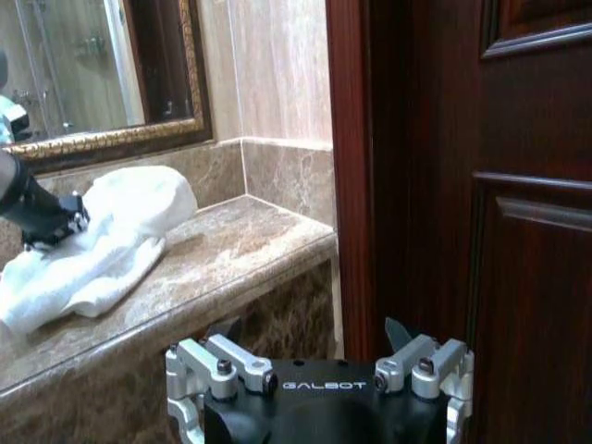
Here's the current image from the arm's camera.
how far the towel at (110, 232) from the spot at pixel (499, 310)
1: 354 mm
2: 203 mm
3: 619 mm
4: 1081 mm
3
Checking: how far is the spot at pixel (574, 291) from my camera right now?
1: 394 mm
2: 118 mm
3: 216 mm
1
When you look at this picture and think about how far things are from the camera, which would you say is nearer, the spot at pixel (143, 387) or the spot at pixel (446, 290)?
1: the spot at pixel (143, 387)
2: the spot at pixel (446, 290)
1
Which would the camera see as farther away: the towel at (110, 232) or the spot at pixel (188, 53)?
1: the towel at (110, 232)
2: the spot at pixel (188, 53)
2
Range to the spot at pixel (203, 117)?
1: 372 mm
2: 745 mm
2
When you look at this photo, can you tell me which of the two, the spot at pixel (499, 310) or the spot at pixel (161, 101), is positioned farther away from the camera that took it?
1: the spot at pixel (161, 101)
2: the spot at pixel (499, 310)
1
